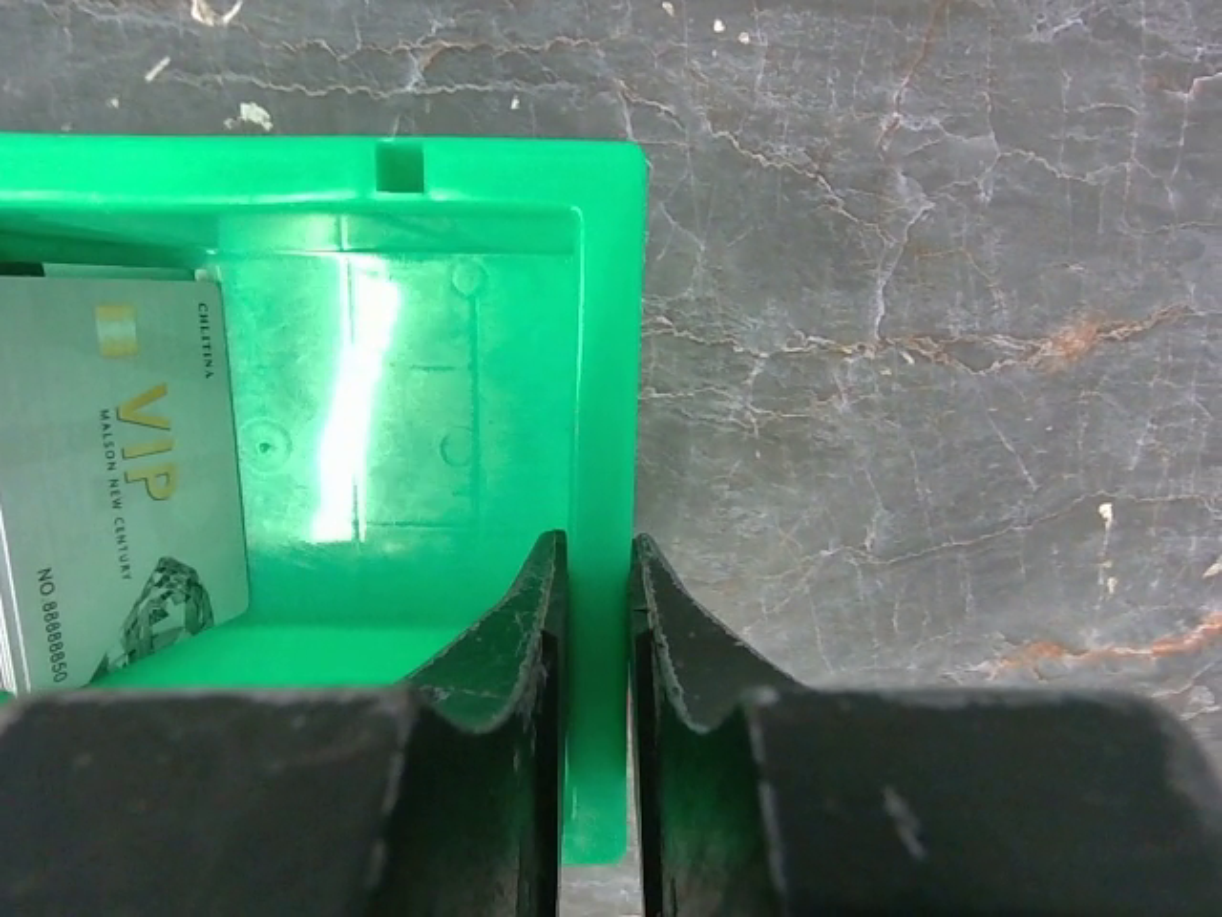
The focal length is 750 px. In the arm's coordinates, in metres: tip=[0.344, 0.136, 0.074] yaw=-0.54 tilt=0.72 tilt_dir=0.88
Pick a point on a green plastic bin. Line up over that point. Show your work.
Green plastic bin: at (434, 295)
Where the gripper would land: (597, 549)
Offset right in the image ≈ -0.033 m
Offset up in the image ≈ 0.051 m
Image right, in the arm's axes = (cos(yaw), sin(yaw)) = (cos(-0.54), sin(-0.54)) = (0.858, -0.514)
Image up, in the arm's axes = (-sin(yaw), cos(yaw)) = (0.514, 0.858)
Move = offset right × image right + offset up × image up = -0.033 × (0.858, -0.514) + 0.051 × (0.514, 0.858) = (-0.002, 0.061) m
New position = tip + move = (0.344, 0.136) + (-0.002, 0.061) = (0.342, 0.197) m
Length of the move = √((-0.002)² + 0.061²) = 0.061 m
Lined up to begin with (within 0.02 m)? 0.061 ≥ 0.02, so no
